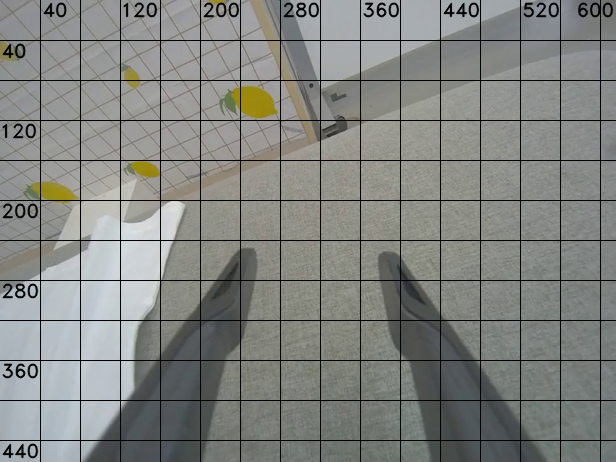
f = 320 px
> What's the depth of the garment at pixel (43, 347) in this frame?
22.4 centimetres
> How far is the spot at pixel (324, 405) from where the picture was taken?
13.8 centimetres
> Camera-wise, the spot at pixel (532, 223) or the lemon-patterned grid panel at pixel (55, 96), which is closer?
the spot at pixel (532, 223)
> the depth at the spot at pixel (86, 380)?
18.8 centimetres
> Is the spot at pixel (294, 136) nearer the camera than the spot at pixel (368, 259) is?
no
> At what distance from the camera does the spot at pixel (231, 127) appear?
76.0 centimetres
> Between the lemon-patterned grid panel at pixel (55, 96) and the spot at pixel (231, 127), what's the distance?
37.1 centimetres
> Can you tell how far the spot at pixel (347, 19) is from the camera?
77.5 centimetres
